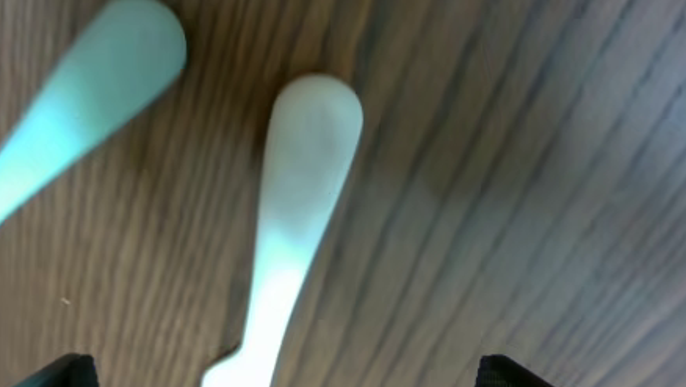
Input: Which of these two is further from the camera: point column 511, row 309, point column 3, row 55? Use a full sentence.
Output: Of point column 511, row 309 and point column 3, row 55, the more remote from the camera is point column 511, row 309.
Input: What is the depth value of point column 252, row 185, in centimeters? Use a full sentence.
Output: From the lens, point column 252, row 185 is about 14 centimeters away.
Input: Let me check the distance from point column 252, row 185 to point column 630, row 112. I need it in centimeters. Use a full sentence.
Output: The real-world distance between point column 252, row 185 and point column 630, row 112 is approximately 9 centimeters.
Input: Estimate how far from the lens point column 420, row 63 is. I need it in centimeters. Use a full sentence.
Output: The camera is separated from point column 420, row 63 by 12 centimeters.
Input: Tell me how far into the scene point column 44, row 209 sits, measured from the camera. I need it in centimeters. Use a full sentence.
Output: Seen from the camera, point column 44, row 209 lies at a depth of 14 centimeters.
